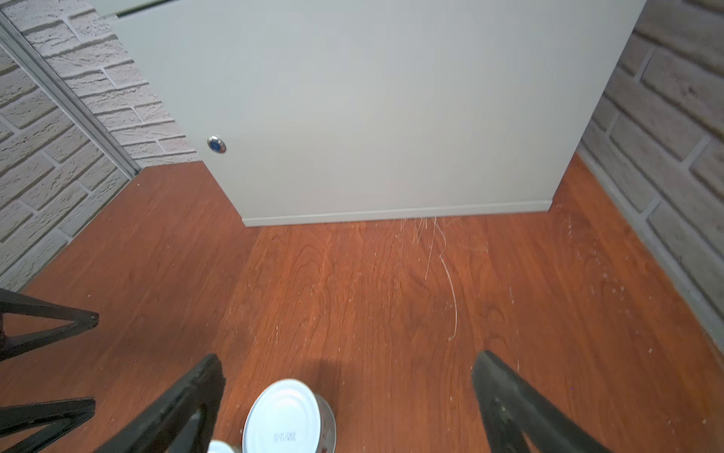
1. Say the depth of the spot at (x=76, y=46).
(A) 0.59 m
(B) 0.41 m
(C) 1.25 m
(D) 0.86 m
A
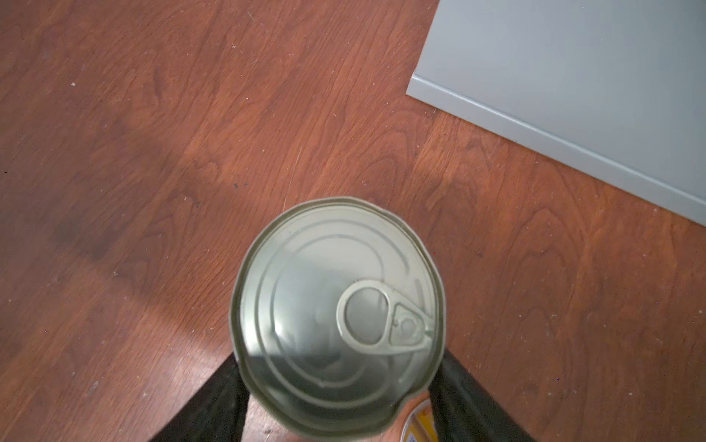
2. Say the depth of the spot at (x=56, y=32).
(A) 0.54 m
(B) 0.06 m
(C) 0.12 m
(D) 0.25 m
D
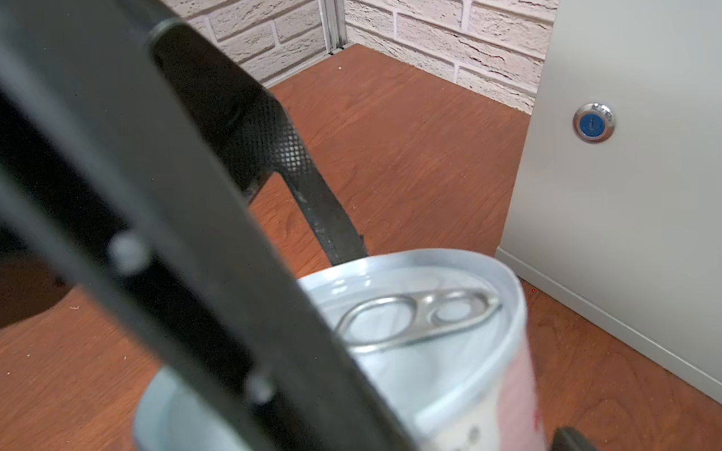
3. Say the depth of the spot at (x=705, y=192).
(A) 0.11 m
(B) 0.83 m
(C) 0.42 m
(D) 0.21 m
D
